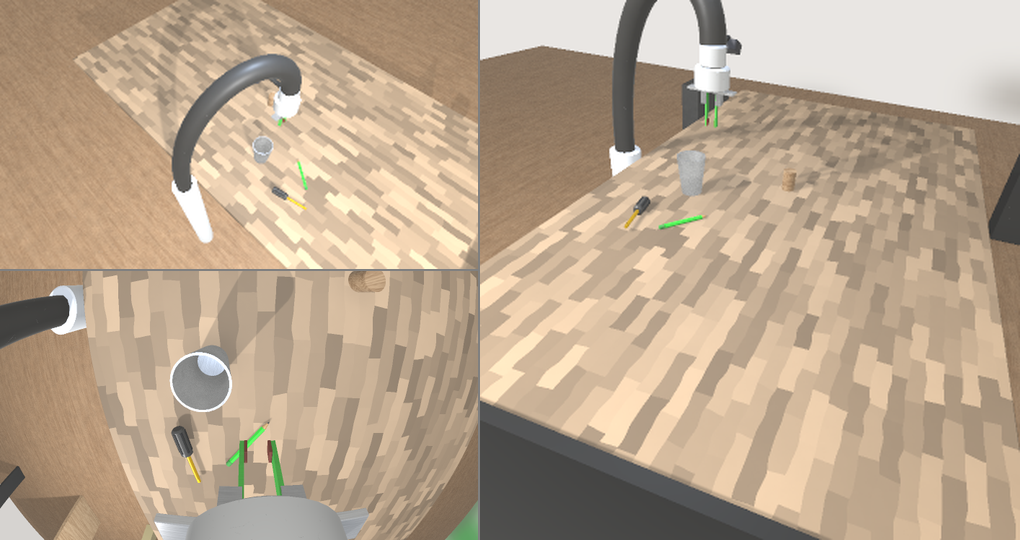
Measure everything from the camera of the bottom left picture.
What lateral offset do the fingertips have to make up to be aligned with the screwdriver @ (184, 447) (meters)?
left by 0.117 meters

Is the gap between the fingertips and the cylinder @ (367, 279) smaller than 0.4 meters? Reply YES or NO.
YES

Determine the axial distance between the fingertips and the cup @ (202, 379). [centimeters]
16.6 centimeters

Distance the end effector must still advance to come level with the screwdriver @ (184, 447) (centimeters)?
16.9 centimeters

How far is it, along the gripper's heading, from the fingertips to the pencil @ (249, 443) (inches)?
7.2 inches

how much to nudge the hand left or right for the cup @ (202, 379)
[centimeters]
left by 7.3 centimeters

